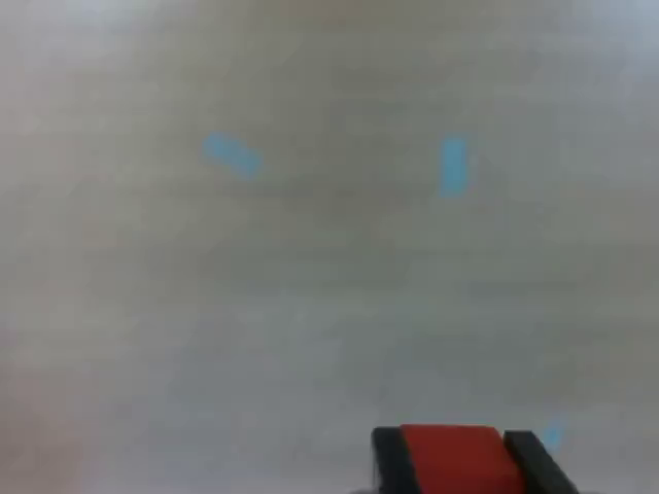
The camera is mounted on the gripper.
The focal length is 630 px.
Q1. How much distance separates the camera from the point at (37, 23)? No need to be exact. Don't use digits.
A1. two hundred thirty-six millimetres

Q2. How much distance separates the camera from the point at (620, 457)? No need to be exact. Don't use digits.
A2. three hundred twenty millimetres

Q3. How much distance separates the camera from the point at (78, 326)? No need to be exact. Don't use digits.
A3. two hundred eighty-two millimetres

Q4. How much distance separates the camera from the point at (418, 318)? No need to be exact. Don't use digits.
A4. two hundred eighty-seven millimetres

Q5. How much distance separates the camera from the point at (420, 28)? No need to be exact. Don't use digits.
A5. two hundred forty-three millimetres

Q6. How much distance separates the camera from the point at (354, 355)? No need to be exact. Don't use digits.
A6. two hundred ninety-three millimetres

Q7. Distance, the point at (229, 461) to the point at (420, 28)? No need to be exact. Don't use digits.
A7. two hundred eighteen millimetres

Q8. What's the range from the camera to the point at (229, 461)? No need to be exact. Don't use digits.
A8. three hundred eleven millimetres

